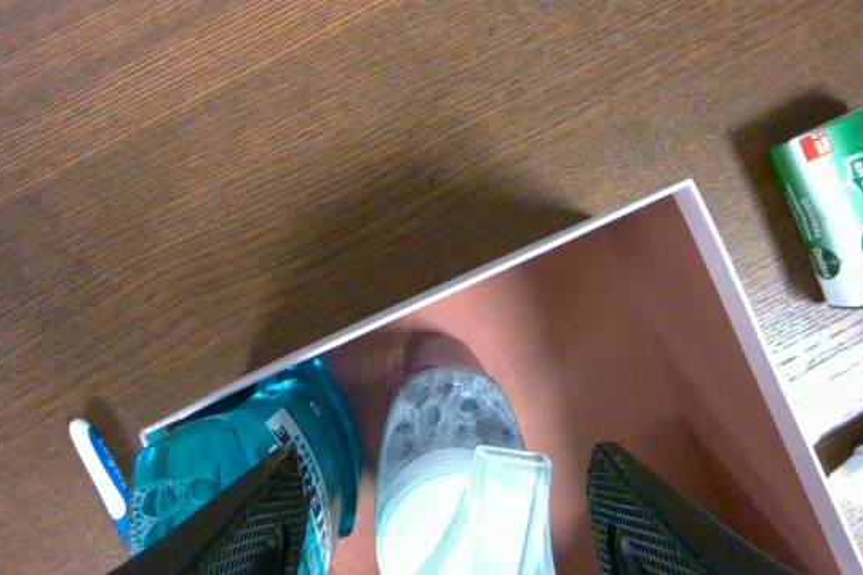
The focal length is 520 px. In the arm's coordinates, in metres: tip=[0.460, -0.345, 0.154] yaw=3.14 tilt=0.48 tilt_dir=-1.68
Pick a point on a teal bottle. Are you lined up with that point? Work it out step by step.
Teal bottle: at (213, 470)
Going straight down, the gripper lands at: (437, 409)
Gap right in the picture ≈ -0.054 m
Gap up in the picture ≈ -0.010 m
Picture right, in the arm's axes = (cos(yaw), sin(yaw)) = (cos(3.14), sin(3.14)) = (-1.000, 0.002)
Picture up, in the arm's axes = (-sin(yaw), cos(yaw)) = (-0.002, -1.000)
Move = gap right × picture right + gap up × picture up = -0.054 × (-1.000, 0.002) + (-0.010) × (-0.002, -1.000) = (0.054, 0.010) m
New position = tip + move = (0.460, -0.345) + (0.054, 0.010) = (0.514, -0.335) m
Distance to move = √(0.054² + 0.010²) = 0.055 m
Lined up (within 0.02 m)? 0.055 ≥ 0.02, so no
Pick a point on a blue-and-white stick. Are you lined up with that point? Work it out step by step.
Blue-and-white stick: at (99, 470)
Going straight down, the gripper lands at: (437, 409)
Gap right in the picture ≈ -0.152 m
Gap up in the picture ≈ -0.048 m
Picture right, in the arm's axes = (cos(yaw), sin(yaw)) = (cos(3.14), sin(3.14)) = (-1.000, 0.002)
Picture up, in the arm's axes = (-sin(yaw), cos(yaw)) = (-0.002, -1.000)
Move = gap right × picture right + gap up × picture up = -0.152 × (-1.000, 0.002) + (-0.048) × (-0.002, -1.000) = (0.152, 0.048) m
New position = tip + move = (0.460, -0.345) + (0.152, 0.048) = (0.612, -0.297) m
Distance to move = √(0.152² + 0.048²) = 0.159 m
Lined up (within 0.02 m)? 0.159 ≥ 0.02, so no
